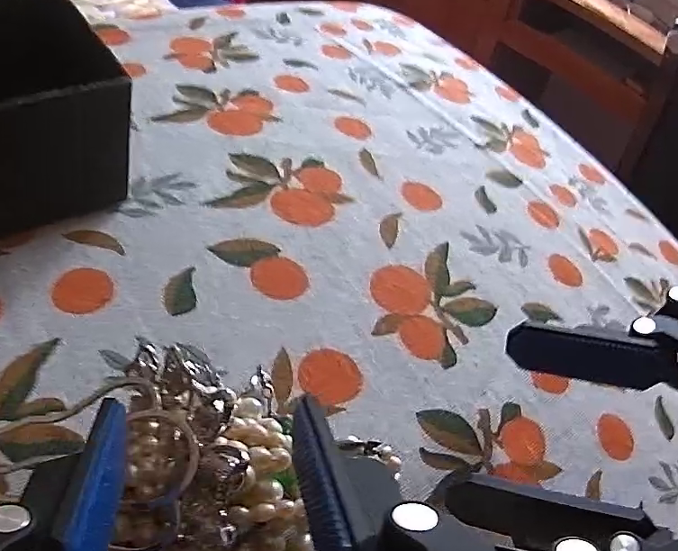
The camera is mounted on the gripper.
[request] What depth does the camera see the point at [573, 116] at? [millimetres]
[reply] roughly 1533 millimetres
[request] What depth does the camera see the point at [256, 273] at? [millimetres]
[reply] roughly 201 millimetres
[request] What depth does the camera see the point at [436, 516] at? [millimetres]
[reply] roughly 80 millimetres
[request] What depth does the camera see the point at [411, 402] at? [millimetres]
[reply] roughly 183 millimetres
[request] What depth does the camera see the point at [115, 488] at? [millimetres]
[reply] roughly 89 millimetres
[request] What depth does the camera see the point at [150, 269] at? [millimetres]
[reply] roughly 188 millimetres
